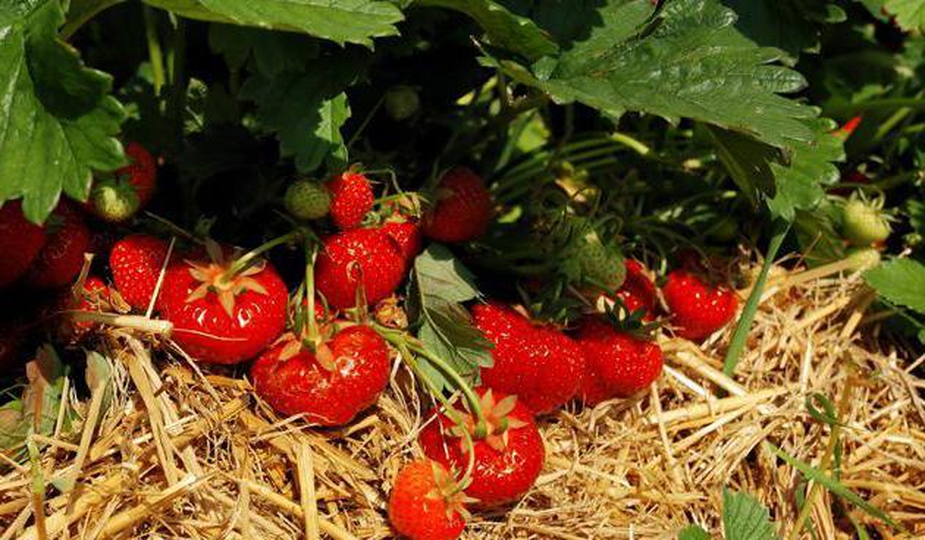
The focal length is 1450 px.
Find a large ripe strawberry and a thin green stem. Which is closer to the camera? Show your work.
Large ripe strawberry: at (323, 376), depth ≈ 42.6 cm
Thin green stem: at (753, 300), depth ≈ 48.5 cm
Depths: 42.6 < 48.5
Closer to the camera: large ripe strawberry
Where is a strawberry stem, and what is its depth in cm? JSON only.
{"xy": [260, 251], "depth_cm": 42.8}
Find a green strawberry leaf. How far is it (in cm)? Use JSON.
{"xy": [447, 317], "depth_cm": 44.9}
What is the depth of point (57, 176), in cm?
37.6
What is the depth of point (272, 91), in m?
0.430
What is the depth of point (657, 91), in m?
0.424
